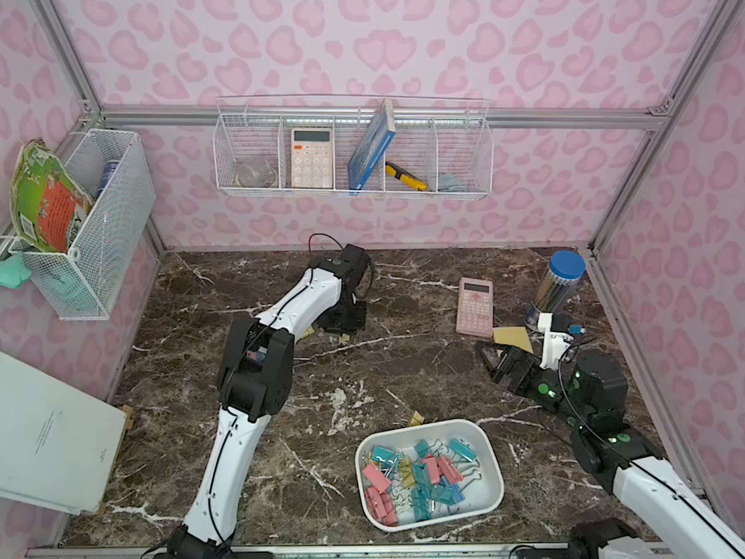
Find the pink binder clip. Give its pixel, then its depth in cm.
(380, 500), 80.4 cm
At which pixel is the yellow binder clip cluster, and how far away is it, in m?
(406, 472), 0.845 m
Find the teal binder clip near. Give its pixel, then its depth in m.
(382, 456), 0.851 m
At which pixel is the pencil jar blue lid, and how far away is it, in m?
(562, 264), 0.923 m
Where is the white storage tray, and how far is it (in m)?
(470, 431), 0.852 m
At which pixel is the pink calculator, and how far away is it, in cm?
(474, 294), 111.2 cm
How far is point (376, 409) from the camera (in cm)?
93.9
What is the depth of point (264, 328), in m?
0.656
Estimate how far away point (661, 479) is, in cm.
53.8
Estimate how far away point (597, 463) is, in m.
0.594
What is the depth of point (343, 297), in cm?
79.5
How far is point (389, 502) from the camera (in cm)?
80.5
